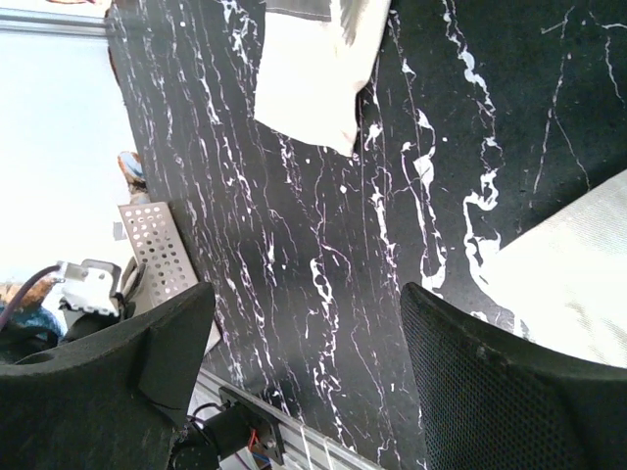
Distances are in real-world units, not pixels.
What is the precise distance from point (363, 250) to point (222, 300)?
0.341m

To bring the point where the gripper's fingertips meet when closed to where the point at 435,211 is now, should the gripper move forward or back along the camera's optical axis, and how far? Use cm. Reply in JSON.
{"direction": "forward", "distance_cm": 9.1}

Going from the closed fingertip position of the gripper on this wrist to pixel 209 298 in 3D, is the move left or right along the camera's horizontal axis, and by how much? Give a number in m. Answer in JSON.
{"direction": "left", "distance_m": 0.036}

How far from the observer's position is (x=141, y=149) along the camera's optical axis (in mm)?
754

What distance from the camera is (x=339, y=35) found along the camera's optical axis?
23.9 centimetres

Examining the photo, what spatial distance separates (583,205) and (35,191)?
86.6 centimetres

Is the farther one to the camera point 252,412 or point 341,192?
point 252,412

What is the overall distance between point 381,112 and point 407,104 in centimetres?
2.2

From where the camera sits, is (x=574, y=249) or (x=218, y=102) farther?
(x=218, y=102)

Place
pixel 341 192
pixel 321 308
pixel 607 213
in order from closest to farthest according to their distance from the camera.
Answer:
pixel 607 213, pixel 341 192, pixel 321 308

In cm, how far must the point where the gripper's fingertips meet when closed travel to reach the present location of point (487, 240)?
12.3

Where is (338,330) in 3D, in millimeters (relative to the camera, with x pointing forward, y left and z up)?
(356, -22, -85)

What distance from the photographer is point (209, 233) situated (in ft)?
1.842

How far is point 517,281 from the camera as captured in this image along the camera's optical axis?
0.175 meters

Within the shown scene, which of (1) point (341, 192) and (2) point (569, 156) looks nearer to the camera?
(2) point (569, 156)

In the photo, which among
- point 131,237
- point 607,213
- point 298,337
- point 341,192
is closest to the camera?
point 607,213

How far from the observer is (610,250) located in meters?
0.150

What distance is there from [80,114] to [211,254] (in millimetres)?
481

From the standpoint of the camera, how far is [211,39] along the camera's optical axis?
0.421 meters

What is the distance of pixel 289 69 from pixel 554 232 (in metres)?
0.228

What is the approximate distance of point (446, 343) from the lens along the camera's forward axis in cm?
9.9

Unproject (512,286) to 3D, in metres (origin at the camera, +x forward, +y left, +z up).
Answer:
(0.177, -0.092, -0.022)

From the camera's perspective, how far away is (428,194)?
242mm

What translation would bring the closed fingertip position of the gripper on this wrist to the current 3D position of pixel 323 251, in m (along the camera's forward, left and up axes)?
(0.196, -0.011, 0.009)

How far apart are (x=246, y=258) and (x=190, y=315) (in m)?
0.365

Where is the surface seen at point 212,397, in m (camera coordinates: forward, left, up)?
(0.760, 0.203, -0.314)

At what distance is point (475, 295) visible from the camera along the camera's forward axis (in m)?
0.231
